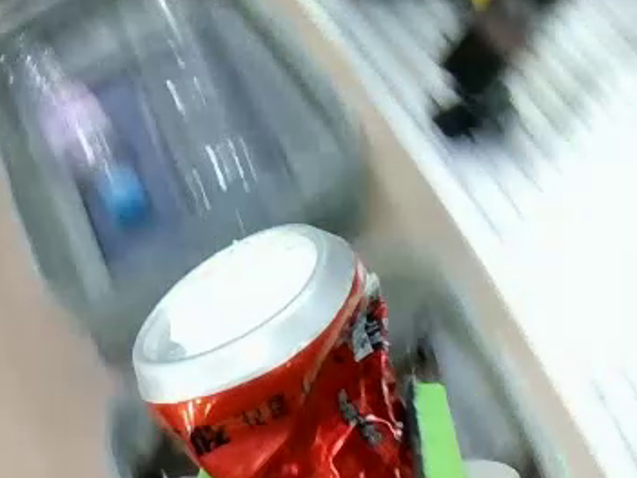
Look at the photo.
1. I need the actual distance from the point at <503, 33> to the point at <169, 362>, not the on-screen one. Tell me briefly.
Close to 52.5 centimeters.
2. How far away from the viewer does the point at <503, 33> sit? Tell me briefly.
Around 55.2 centimeters.
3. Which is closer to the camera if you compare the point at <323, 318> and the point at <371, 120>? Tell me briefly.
It looks like the point at <323, 318> is nearer.
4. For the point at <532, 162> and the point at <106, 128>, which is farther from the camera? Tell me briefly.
The point at <532, 162> is more distant.
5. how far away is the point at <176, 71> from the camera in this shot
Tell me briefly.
Maybe 54.5 centimeters.
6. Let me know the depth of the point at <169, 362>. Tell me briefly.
Around 10.6 centimeters.
